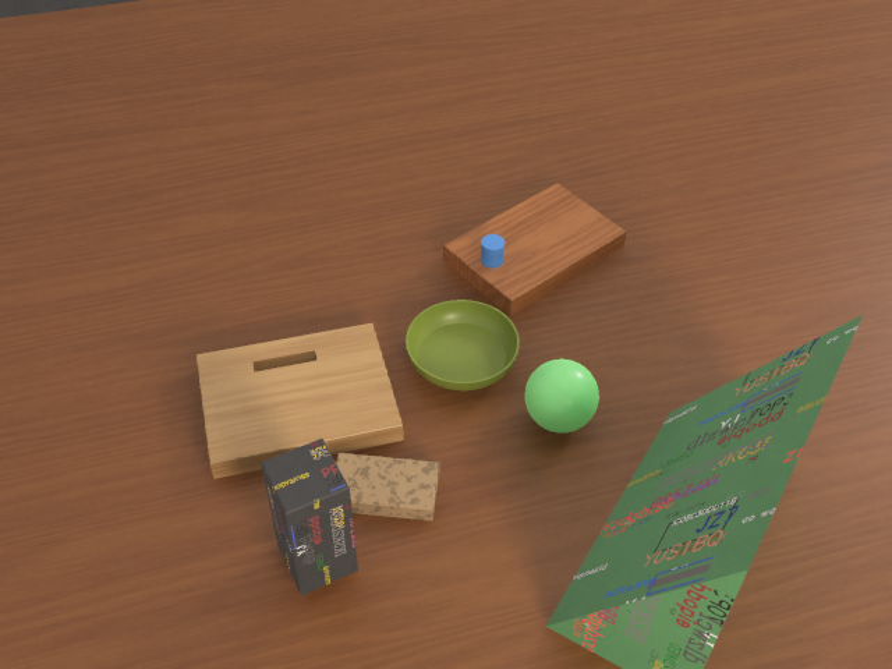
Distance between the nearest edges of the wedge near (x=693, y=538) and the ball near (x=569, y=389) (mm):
33
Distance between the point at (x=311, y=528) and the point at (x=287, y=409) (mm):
104
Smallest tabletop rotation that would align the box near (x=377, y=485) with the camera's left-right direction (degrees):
6
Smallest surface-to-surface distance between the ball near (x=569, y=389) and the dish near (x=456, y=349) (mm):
15
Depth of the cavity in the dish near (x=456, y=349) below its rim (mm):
12
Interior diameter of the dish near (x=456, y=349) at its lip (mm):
59
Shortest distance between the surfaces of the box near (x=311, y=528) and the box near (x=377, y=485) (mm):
6
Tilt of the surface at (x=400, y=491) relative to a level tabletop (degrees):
0
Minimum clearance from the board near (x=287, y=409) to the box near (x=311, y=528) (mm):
40
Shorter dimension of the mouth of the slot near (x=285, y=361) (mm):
7
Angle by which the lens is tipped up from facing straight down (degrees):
43
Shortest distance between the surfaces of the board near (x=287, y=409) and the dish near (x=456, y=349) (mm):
13
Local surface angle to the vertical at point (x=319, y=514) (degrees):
0
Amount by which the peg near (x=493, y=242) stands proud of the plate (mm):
14
